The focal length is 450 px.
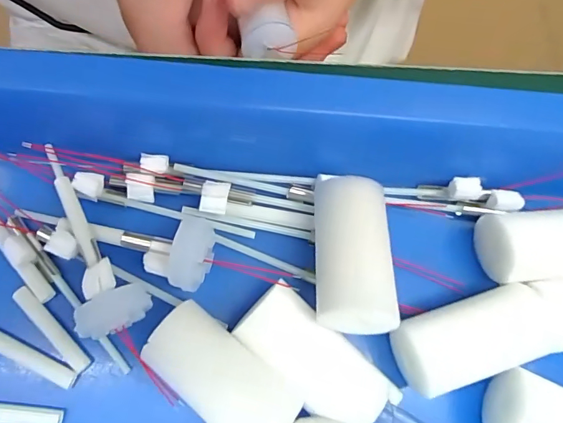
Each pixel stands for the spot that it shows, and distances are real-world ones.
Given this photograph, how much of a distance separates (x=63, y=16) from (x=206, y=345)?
0.270 metres

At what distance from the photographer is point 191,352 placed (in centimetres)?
12.0

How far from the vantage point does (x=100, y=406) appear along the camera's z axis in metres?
0.126

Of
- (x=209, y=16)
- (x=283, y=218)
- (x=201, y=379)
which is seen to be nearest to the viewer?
(x=201, y=379)

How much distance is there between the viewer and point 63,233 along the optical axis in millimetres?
127

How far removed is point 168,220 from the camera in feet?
0.465

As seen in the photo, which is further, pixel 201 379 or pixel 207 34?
pixel 207 34

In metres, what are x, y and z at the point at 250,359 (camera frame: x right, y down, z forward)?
(-0.009, 0.038, 0.120)

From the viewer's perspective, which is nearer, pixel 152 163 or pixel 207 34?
pixel 152 163

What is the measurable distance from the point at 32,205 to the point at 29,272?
0.83 inches

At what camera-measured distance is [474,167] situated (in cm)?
16.1

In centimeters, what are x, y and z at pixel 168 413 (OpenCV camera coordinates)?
(-3.2, 5.6, 12.6)

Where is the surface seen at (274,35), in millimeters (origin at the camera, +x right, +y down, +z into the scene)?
(-3, -66, 161)

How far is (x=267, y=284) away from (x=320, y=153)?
4.9 cm

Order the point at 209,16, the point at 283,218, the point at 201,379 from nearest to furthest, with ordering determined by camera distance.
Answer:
1. the point at 201,379
2. the point at 283,218
3. the point at 209,16

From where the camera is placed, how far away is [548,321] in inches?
5.57

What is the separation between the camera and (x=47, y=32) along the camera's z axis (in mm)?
317

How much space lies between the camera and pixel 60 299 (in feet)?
0.424

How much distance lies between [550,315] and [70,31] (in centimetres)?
33.5

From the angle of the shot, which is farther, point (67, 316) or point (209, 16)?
point (209, 16)

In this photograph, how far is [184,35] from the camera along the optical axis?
0.172 m

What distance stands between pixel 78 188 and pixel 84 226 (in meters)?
0.013

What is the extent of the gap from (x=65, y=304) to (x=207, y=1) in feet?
0.397
